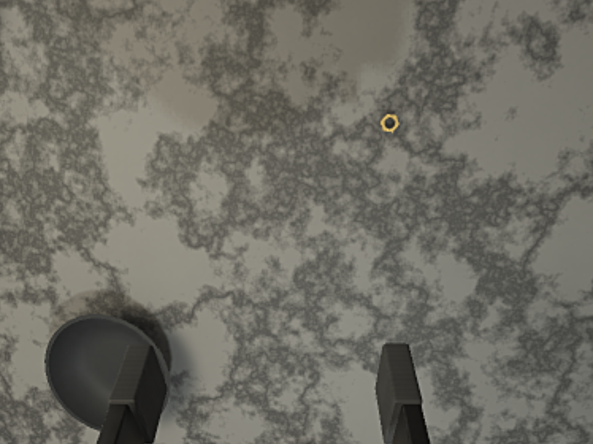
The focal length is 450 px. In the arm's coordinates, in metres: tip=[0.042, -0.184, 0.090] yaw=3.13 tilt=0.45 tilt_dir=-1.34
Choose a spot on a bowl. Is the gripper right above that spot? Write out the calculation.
Bowl: at (92, 363)
Where the gripper would land: (312, 246)
Offset right in the image: about -0.169 m
Offset up in the image: about -0.095 m
Image right, in the arm's axes = (cos(yaw), sin(yaw)) = (cos(3.13), sin(3.13)) = (-1.000, 0.012)
Image up, in the arm's axes = (-sin(yaw), cos(yaw)) = (-0.012, -1.000)
Move = offset right * image right + offset up * image up = -0.169 * (-1.000, 0.012) + (-0.095) * (-0.012, -1.000) = (0.170, 0.093) m
New position = tip + move = (0.042, -0.184) + (0.170, 0.093) = (0.212, -0.091) m
Length of the move = sqrt(0.170^2 + 0.093^2) = 0.194 m
Lined up (within 0.02 m)? 0.194 >= 0.02, so no
